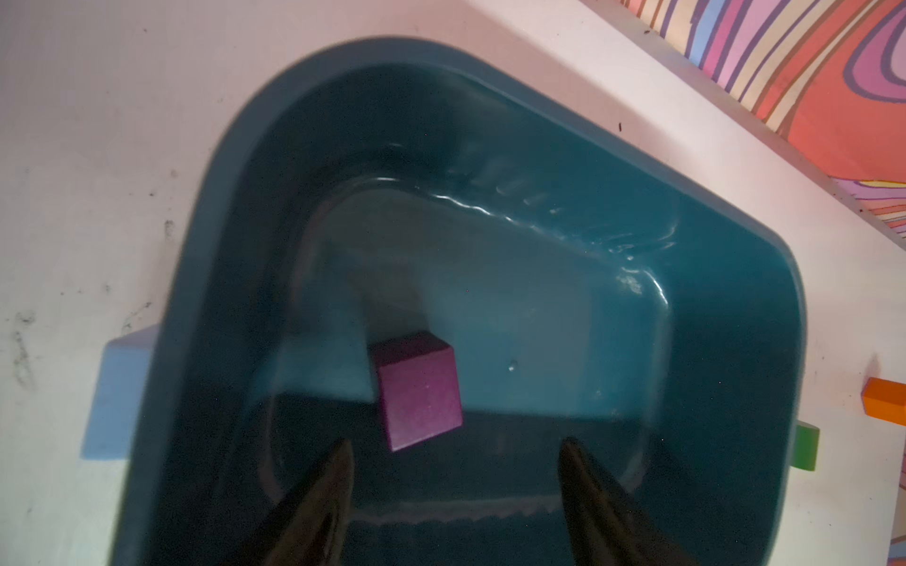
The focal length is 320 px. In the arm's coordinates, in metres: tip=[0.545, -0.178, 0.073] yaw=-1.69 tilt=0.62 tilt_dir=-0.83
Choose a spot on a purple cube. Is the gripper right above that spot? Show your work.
Purple cube: at (413, 360)
Spot straight below the gripper: (431, 428)
Offset right in the picture: about -0.006 m
Offset up in the picture: about 0.023 m
Picture right, in the arm's axes = (cos(yaw), sin(yaw)) = (cos(-1.69), sin(-1.69)) = (-0.119, -0.993)
Picture up, in the arm's axes = (-sin(yaw), cos(yaw)) = (0.993, -0.119)
Move = offset right * picture right + offset up * picture up = -0.006 * (-0.119, -0.993) + 0.023 * (0.993, -0.119) = (0.024, 0.003) m
New position = tip + move = (0.545, -0.178) + (0.024, 0.003) = (0.569, -0.175) m
Length of the move = sqrt(0.024^2 + 0.003^2) = 0.024 m
Lined up (within 0.02 m)? 0.024 >= 0.02, so no
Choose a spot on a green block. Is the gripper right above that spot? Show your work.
Green block: at (807, 433)
Spot straight below the gripper: (431, 428)
Offset right in the picture: about 0.311 m
Offset up in the picture: about -0.065 m
Picture right, in the arm's axes = (cos(yaw), sin(yaw)) = (cos(-1.69), sin(-1.69)) = (-0.119, -0.993)
Picture up, in the arm's axes = (-sin(yaw), cos(yaw)) = (0.993, -0.119)
Move = offset right * picture right + offset up * picture up = 0.311 * (-0.119, -0.993) + (-0.065) * (0.993, -0.119) = (-0.102, -0.301) m
New position = tip + move = (0.545, -0.178) + (-0.102, -0.301) = (0.443, -0.479) m
Length of the move = sqrt((-0.102)^2 + (-0.301)^2) = 0.318 m
Lined up (within 0.02 m)? 0.318 >= 0.02, so no
